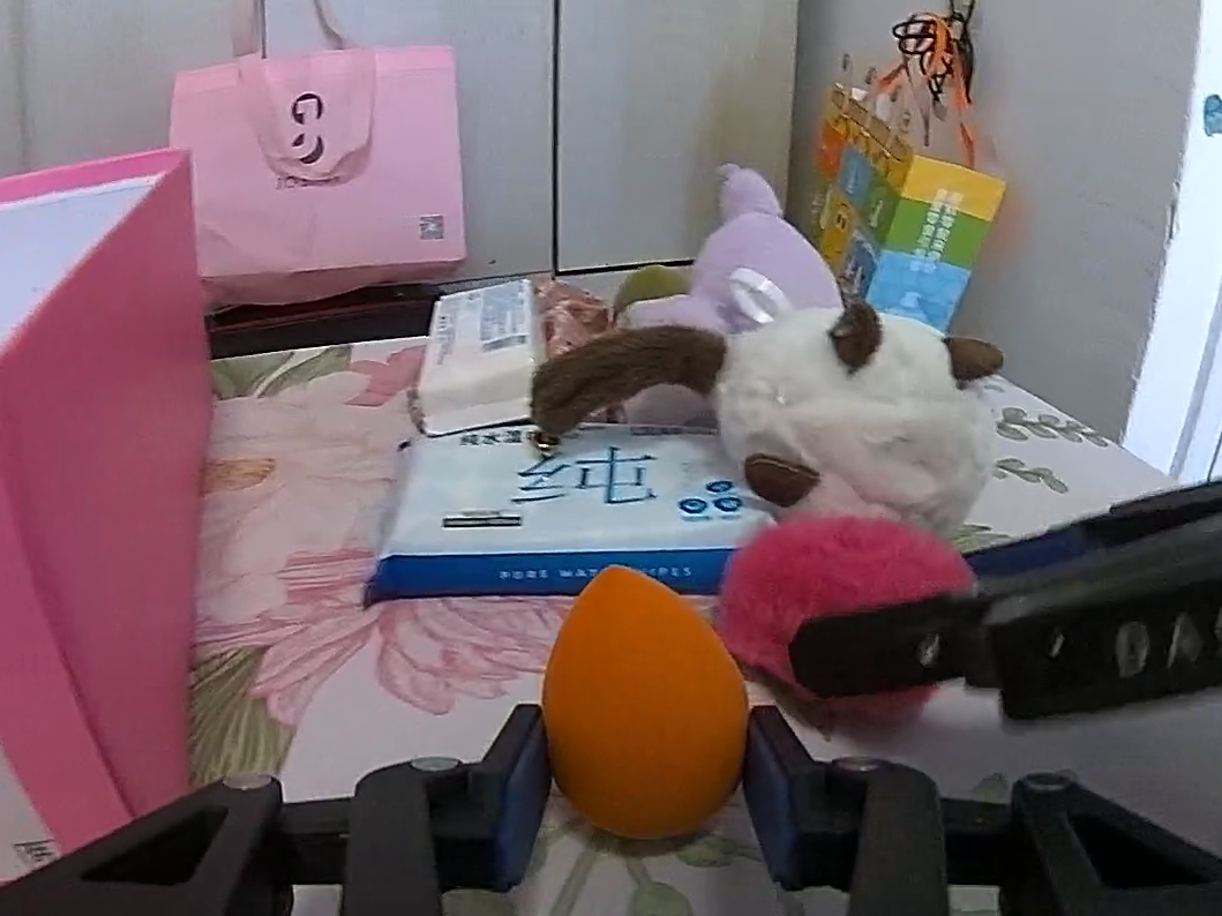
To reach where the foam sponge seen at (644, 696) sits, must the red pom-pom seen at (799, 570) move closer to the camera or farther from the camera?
closer
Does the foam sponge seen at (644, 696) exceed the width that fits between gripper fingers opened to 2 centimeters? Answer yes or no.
yes
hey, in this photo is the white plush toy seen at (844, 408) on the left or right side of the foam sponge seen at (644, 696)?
right
